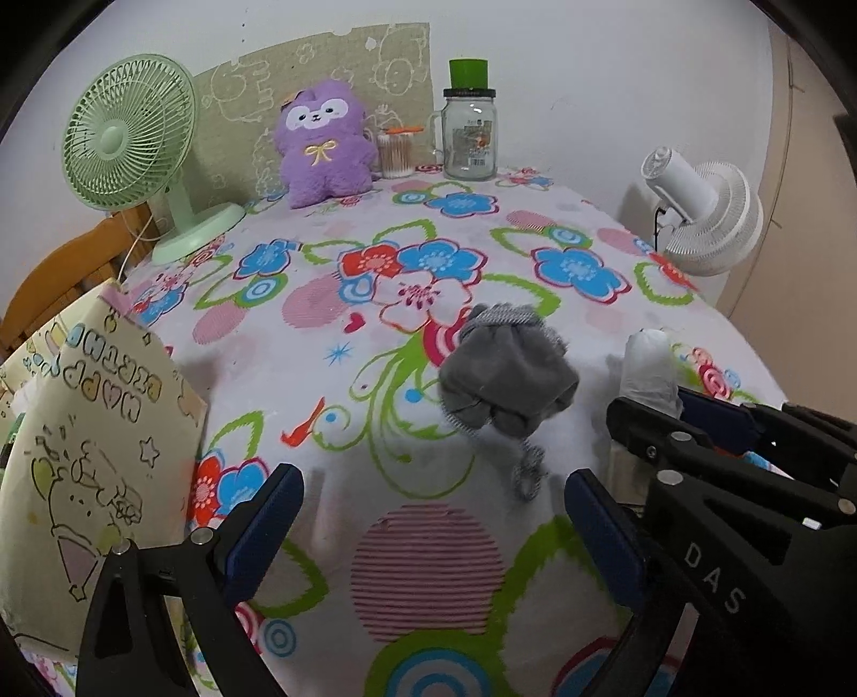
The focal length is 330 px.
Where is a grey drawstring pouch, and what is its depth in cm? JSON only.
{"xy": [507, 376], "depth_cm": 12.5}
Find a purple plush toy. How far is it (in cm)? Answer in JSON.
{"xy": [322, 146], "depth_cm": 34.2}
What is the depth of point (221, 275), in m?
0.27
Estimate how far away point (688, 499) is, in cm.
5.1
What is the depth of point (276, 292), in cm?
23.8
